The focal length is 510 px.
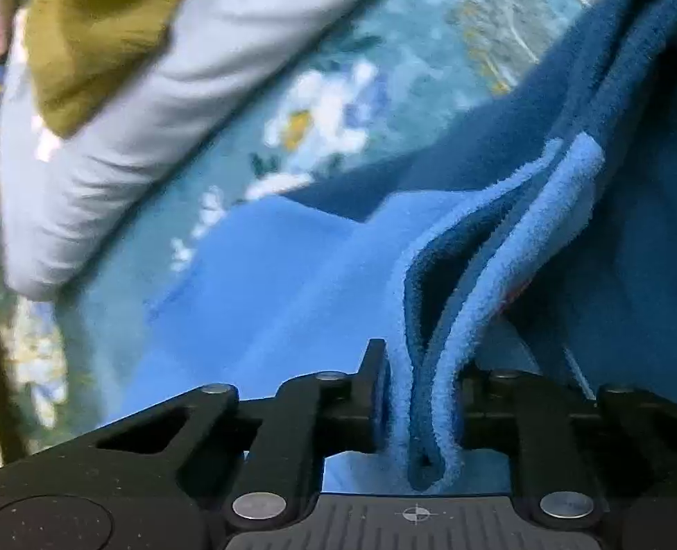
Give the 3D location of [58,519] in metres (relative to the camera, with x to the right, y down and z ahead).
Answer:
(-0.036, 0.031, 0.054)

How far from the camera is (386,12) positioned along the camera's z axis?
311mm

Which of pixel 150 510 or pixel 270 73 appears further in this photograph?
pixel 270 73

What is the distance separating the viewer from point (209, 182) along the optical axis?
0.412 m

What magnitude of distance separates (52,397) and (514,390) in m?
0.677

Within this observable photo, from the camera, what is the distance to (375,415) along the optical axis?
0.311 ft

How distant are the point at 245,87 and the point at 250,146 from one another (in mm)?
45

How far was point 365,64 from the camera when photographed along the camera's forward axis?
32.1 centimetres

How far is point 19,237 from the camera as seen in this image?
0.495 m

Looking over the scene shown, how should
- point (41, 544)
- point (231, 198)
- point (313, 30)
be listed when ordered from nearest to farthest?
point (41, 544) → point (313, 30) → point (231, 198)

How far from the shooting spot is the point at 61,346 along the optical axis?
581mm

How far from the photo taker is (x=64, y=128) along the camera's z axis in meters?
0.423

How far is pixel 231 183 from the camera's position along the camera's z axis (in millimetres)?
396

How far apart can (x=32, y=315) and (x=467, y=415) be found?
714 millimetres

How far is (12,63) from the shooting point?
23.15 inches

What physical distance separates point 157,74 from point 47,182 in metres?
0.196

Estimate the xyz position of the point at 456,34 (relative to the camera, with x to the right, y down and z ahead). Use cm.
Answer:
(6.8, -14.4, 28.2)

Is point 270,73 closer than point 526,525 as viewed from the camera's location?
No

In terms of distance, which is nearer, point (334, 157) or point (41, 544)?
point (41, 544)

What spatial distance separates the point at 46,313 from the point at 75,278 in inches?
4.30

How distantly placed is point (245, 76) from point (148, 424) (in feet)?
1.053

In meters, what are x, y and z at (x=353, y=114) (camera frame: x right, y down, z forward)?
(0.008, -0.103, 0.327)

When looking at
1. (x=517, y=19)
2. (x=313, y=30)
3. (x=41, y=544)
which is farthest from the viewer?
(x=313, y=30)
